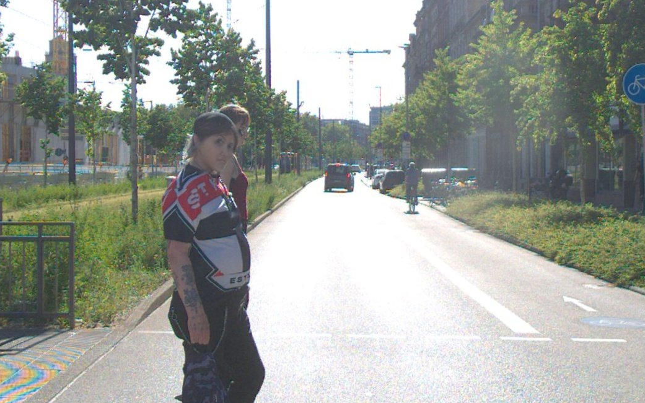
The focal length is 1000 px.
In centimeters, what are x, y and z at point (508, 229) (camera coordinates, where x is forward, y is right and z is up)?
(2403, 450, -65)

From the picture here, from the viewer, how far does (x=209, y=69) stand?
84.2 feet

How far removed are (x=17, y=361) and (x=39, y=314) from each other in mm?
1663

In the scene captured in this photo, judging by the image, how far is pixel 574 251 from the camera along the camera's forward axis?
17.8 meters

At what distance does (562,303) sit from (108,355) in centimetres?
597

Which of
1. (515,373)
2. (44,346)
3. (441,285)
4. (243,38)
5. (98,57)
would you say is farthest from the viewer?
(243,38)

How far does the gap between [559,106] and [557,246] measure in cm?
870

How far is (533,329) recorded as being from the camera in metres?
9.97

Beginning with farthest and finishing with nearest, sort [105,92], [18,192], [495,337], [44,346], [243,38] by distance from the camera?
[105,92], [18,192], [243,38], [495,337], [44,346]

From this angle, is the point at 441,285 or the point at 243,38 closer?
the point at 441,285

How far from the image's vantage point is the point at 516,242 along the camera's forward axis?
2296cm

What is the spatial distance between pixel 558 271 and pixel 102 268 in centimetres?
763

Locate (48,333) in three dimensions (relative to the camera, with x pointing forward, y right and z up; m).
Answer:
(9.21, -2.49, -1.14)

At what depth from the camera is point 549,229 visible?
70.9ft

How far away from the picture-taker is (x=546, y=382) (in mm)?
7411

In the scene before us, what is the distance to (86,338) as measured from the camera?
898 cm

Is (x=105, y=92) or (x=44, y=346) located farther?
(x=105, y=92)

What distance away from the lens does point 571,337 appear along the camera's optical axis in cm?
953

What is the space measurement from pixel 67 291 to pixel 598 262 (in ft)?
30.7

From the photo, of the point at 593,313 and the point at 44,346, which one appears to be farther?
the point at 593,313

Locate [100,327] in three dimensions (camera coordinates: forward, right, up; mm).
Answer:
(9721, -2126, -1151)

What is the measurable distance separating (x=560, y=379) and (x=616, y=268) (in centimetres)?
791

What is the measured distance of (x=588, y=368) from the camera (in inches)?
312
